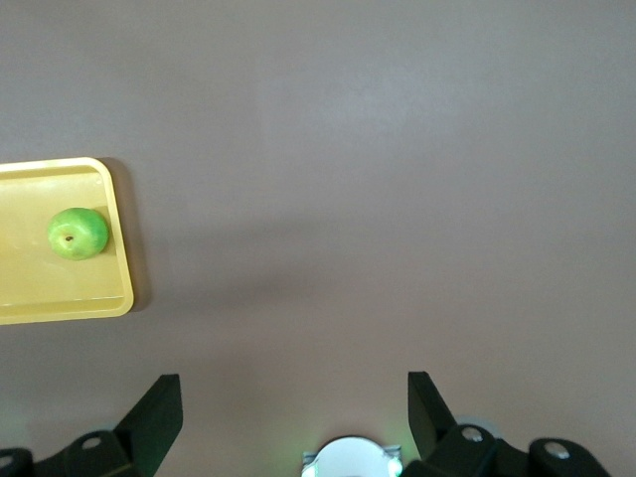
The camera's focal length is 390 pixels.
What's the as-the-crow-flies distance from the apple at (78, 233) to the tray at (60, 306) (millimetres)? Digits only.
173
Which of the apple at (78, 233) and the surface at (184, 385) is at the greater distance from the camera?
surface at (184, 385)
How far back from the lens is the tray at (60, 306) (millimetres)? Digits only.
656
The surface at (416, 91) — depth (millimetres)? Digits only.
583
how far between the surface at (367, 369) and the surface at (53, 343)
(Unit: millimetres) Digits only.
568
